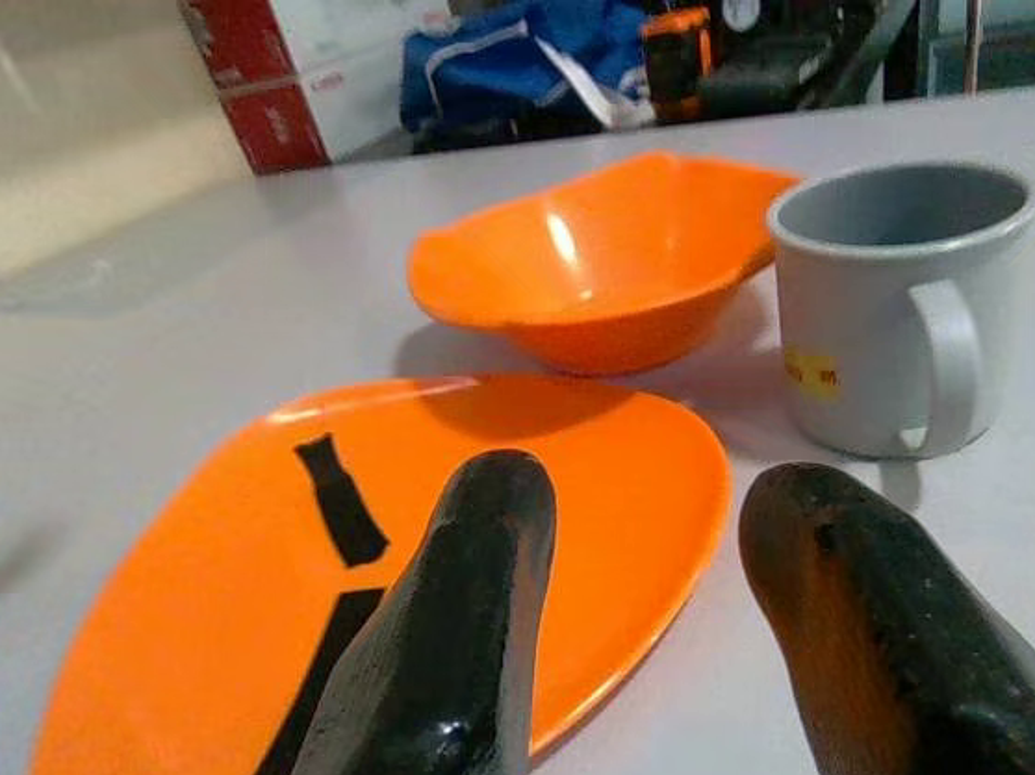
What gripper opening do I need for the mug located at (898,327) (metres)? around 0.070m
Give me the range from the camera to the mug located at (898,327). Give it in metres. around 0.223m
